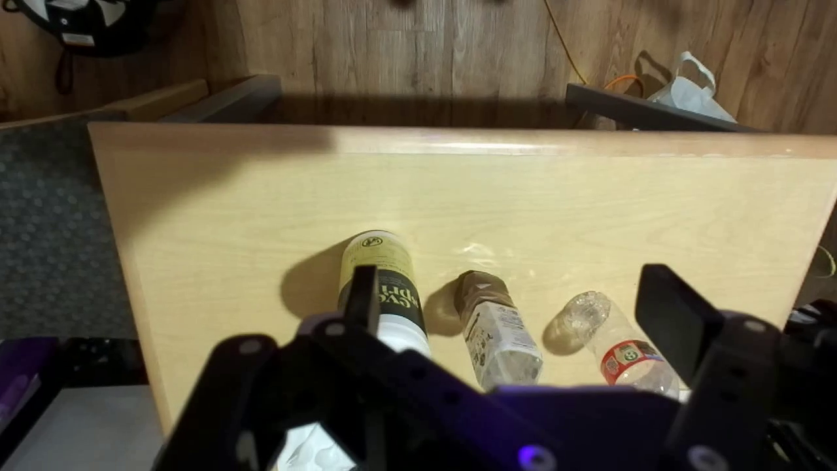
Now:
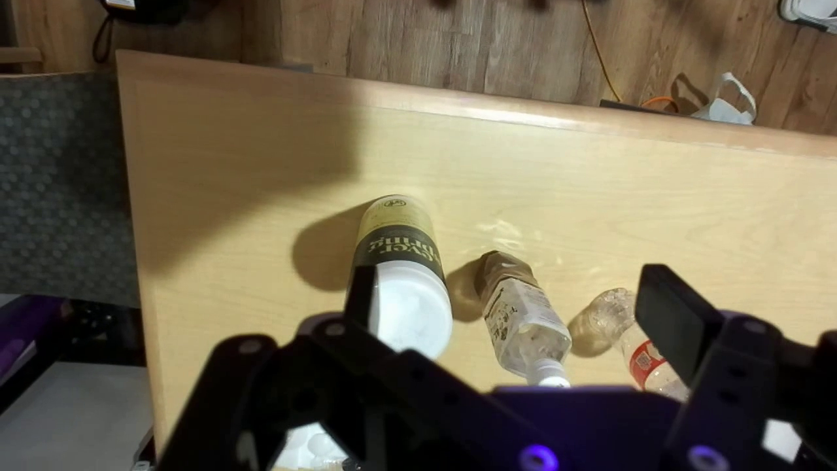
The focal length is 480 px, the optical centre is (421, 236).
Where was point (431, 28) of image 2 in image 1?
[394, 28]
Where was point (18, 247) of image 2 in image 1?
[11, 295]
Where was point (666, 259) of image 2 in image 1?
[631, 261]
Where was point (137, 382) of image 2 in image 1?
[144, 401]
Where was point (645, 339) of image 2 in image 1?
[616, 342]
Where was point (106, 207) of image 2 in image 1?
[93, 249]
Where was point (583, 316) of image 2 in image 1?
[558, 319]
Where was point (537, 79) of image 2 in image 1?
[504, 69]
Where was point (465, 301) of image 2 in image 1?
[447, 317]
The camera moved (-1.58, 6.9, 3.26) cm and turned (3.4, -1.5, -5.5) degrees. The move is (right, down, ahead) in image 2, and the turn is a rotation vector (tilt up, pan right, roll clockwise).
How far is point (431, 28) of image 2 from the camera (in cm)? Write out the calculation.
Same point in image 1: (394, 28)
Lens distortion: small
With the camera's turn undone = (394, 28) rotated by (-3.4, 1.5, 5.5) degrees = (425, 60)
Disparity in y = 60 - 28 = 32 px
Pixels from centre = 60 - 236 = -176 px
Depth = (focal length · move down - pixels from centre · move ahead) / disparity = (480 · 6.9 - (-176) · 3.26) / 32 = (3312 - (-573.76)) / 32 = 3885.76 / 32 = 121.4 cm
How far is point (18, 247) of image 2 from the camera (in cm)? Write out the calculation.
Same point in image 1: (11, 295)
Lens distortion: small
With the camera's turn undone = (11, 295) rotated by (-3.4, 1.5, 5.5) degrees = (25, 284)
Disparity in y = 284 - 247 = 37 px
Pixels from centre = 284 - 236 = 48 px
Depth = (focal length · move down - pixels from centre · move ahead) / disparity = (480 · 6.9 - 48 · 3.26) / 37 = (3312 - 156.48) / 37 = 3155.52 / 37 = 85.3 cm
